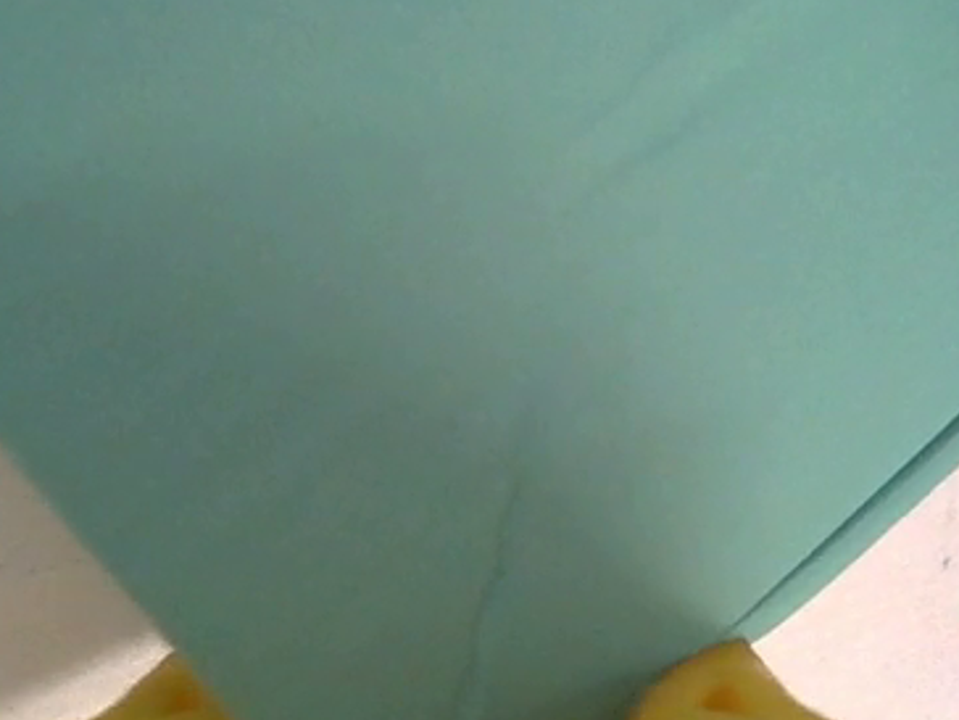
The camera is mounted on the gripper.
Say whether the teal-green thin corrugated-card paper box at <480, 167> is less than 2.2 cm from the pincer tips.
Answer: no
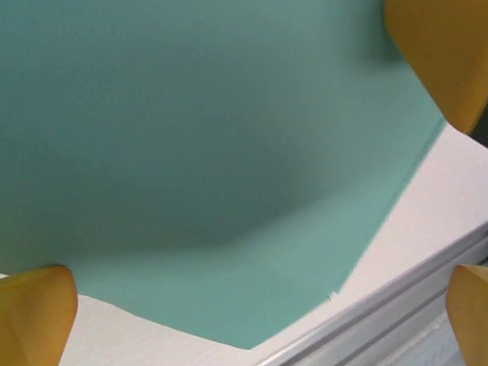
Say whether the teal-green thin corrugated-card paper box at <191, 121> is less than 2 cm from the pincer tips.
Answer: no
